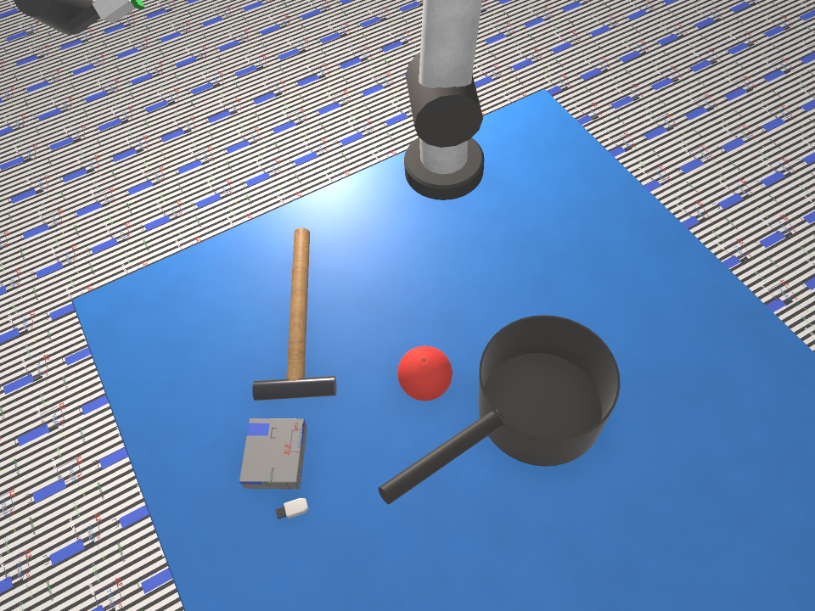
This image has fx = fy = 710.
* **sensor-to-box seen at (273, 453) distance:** 90.0 cm
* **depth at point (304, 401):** 96.8 cm
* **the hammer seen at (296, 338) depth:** 99.3 cm
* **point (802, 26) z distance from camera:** 234.8 cm
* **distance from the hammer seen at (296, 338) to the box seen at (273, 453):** 17.0 cm
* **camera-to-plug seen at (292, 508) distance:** 88.0 cm
